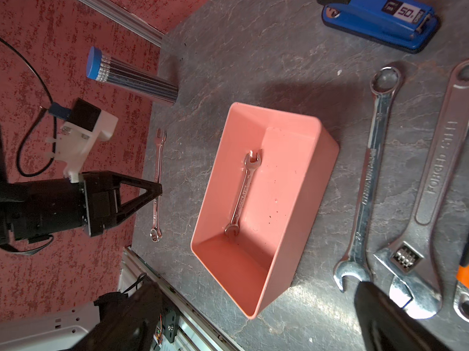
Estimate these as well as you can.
Relative to the jaws, the side-to-side position of the silver double open-end wrench at (252, 161) is 5mm left.
Counting only the direction the gripper points, the silver double open-end wrench at (252, 161) is ahead of the jaw tips by 280mm.
